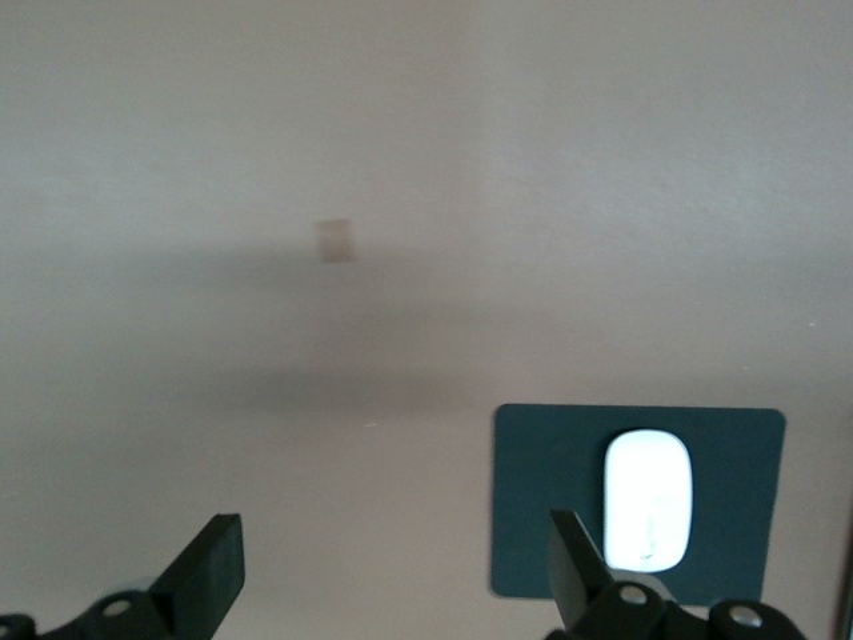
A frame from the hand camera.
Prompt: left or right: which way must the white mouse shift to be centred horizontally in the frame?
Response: Left

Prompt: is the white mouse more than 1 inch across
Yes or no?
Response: Yes

